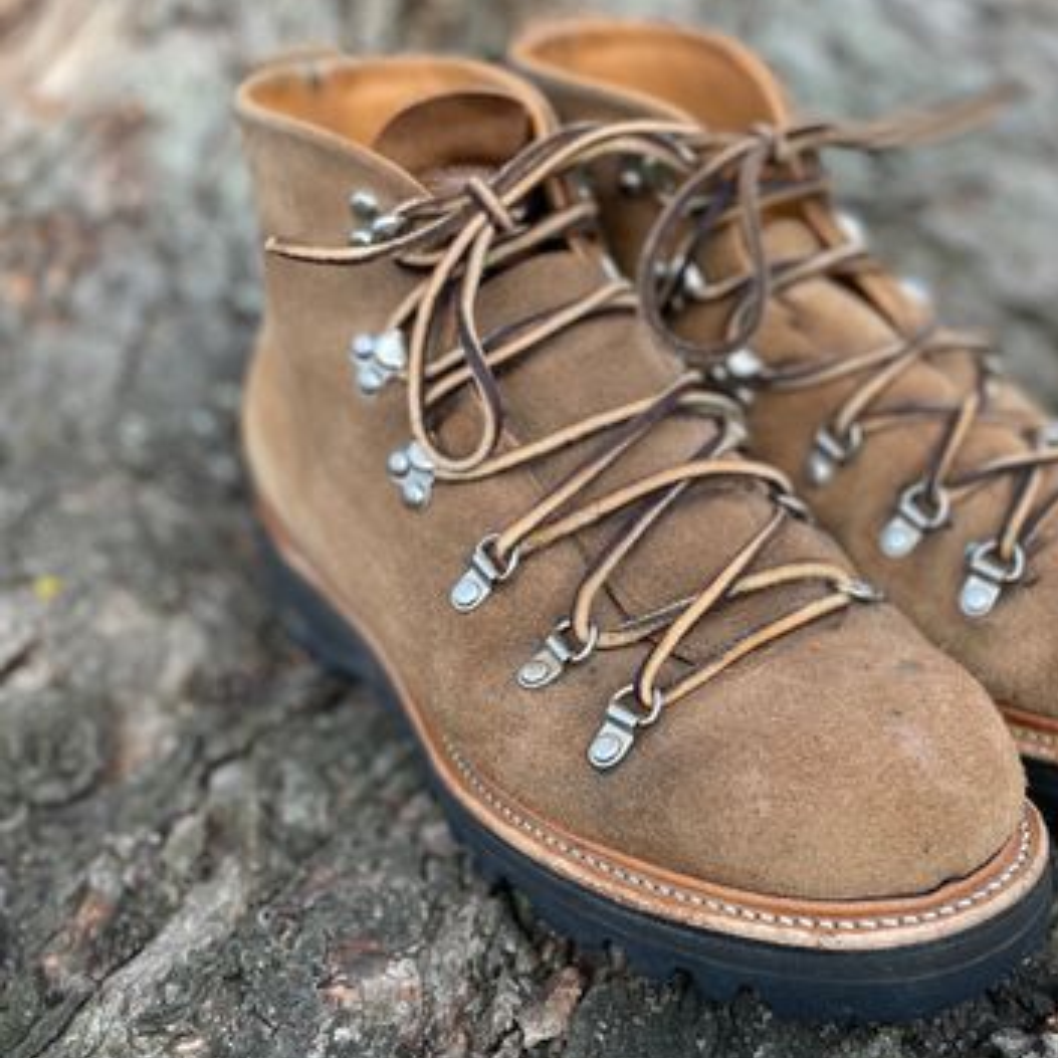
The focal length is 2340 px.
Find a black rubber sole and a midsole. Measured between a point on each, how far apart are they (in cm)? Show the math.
Black rubber sole: at (691, 944), depth ≈ 63.1 cm
Midsole: at (691, 890), depth ≈ 63.4 cm
Gap in the image plane ≈ 1.4 cm
Depth gap = 63.4 - 63.1 = 0.3 cm
Distance = √(gap in the image plane² + depth gap²) = √(1.4² + 0.3²) = 1.4 cm
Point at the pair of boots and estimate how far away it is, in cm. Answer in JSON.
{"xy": [727, 529], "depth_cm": 68.5}
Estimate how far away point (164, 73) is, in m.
0.92
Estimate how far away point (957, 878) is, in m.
0.62
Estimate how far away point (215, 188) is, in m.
0.93
